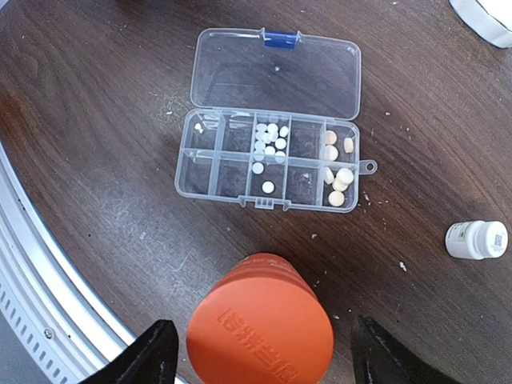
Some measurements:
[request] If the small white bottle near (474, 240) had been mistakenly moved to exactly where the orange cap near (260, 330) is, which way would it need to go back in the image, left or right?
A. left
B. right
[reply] B.
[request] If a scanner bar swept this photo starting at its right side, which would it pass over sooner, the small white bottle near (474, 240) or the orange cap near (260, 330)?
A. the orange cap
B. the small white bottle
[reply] B.
